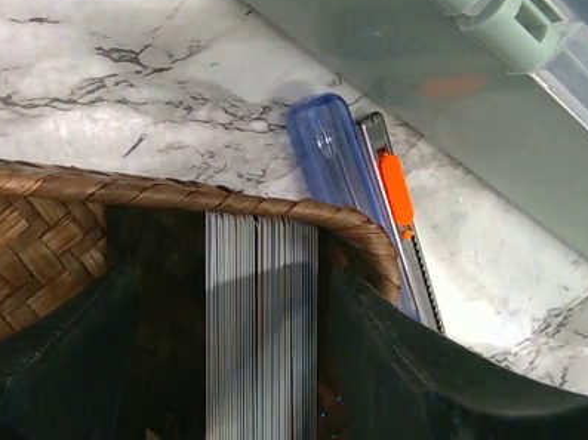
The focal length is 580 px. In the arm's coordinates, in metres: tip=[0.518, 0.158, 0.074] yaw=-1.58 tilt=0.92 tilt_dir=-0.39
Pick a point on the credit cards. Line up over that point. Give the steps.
Credit cards: pixel (261, 368)
Spot straight below the gripper: (230, 283)
Gap right in the picture ≈ 0.006 m
Gap up in the picture ≈ -0.021 m
Picture right, in the arm's axes = (cos(yaw), sin(yaw)) = (cos(-1.58), sin(-1.58)) = (-0.009, -1.000)
Picture up, in the arm's axes = (-sin(yaw), cos(yaw)) = (1.000, -0.009)
Move = gap right × picture right + gap up × picture up = 0.006 × (-0.009, -1.000) + (-0.021) × (1.000, -0.009) = (-0.021, -0.006) m
New position = tip + move = (0.518, 0.158) + (-0.021, -0.006) = (0.497, 0.152) m
Distance to move = √((-0.021)² + (-0.006)²) = 0.022 m
Lined up to begin with (within 0.02 m)? 0.022 ≥ 0.02, so no
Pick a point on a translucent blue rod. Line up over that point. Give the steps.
Translucent blue rod: pixel (333, 157)
Spot straight below the gripper: (230, 283)
Gap right in the picture ≈ 0.058 m
Gap up in the picture ≈ 0.035 m
Picture right, in the arm's axes = (cos(yaw), sin(yaw)) = (cos(-1.58), sin(-1.58)) = (-0.009, -1.000)
Picture up, in the arm's axes = (-sin(yaw), cos(yaw)) = (1.000, -0.009)
Move = gap right × picture right + gap up × picture up = 0.058 × (-0.009, -1.000) + 0.035 × (1.000, -0.009) = (0.034, -0.058) m
New position = tip + move = (0.518, 0.158) + (0.034, -0.058) = (0.552, 0.100) m
Distance to move = √(0.034² + (-0.058)²) = 0.067 m
Lined up to begin with (within 0.02 m)? 0.067 ≥ 0.02, so no
